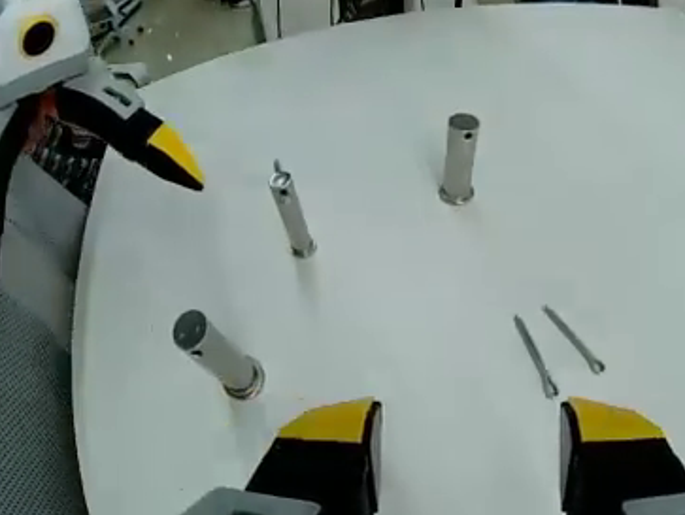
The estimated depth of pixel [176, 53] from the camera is 246.2cm.
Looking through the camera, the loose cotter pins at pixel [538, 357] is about 19.5cm away.
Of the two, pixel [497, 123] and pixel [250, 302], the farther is pixel [497, 123].
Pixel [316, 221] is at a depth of 28.2cm.
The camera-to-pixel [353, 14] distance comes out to 220.8cm.
